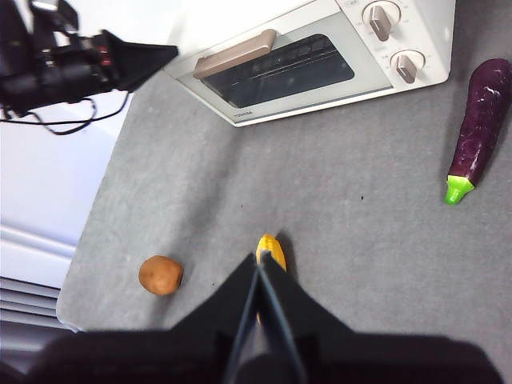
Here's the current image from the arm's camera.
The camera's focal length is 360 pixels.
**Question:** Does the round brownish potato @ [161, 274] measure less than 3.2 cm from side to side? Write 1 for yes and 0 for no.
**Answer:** 0

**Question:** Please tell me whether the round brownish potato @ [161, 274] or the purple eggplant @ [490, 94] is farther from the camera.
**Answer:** The round brownish potato

